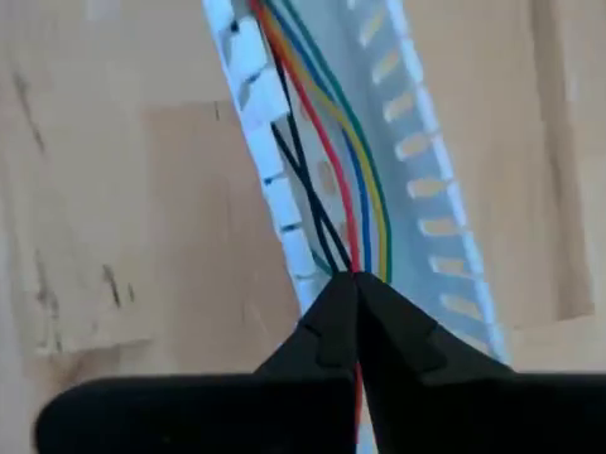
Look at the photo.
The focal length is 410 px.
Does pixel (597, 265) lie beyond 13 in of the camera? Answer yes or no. no
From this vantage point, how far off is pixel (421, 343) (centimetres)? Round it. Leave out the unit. 7
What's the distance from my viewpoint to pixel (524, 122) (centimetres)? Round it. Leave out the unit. 16
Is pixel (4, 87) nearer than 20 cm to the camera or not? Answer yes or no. yes
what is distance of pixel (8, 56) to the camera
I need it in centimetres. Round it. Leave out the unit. 14
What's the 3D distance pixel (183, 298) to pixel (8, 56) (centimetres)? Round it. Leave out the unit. 10
